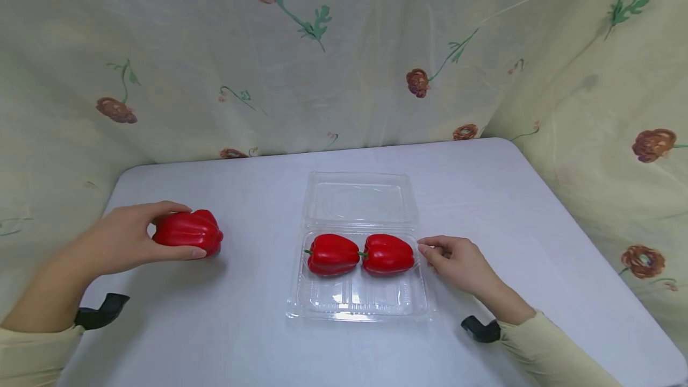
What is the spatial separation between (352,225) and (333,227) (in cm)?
3.9

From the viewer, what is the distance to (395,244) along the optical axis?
0.48 metres

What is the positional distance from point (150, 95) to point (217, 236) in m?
0.34

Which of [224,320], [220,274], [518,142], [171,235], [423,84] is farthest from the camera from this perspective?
[518,142]

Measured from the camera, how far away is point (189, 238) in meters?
0.39

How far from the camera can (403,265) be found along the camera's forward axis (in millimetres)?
474

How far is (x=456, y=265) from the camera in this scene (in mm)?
404

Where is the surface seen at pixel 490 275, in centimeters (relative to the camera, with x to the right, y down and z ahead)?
(22.0, 13.0, 38.7)

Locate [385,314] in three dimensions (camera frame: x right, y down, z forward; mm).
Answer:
(84, 227, 459)

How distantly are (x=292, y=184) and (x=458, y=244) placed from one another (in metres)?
0.38

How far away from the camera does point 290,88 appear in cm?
54.2

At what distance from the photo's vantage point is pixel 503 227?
544mm

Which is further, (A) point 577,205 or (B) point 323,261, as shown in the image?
(A) point 577,205

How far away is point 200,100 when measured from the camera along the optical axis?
0.54 meters

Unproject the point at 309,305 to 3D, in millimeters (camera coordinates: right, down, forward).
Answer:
(-44, 214, 466)

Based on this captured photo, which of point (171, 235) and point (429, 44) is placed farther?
point (429, 44)

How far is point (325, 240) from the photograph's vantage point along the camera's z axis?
477 millimetres

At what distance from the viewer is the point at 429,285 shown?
494 millimetres

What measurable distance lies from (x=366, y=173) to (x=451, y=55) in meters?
0.31

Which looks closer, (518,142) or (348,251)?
(348,251)

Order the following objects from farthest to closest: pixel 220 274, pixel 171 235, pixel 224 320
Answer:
pixel 220 274 > pixel 224 320 > pixel 171 235

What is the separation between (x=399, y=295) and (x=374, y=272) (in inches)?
2.48

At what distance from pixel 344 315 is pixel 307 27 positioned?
527 mm
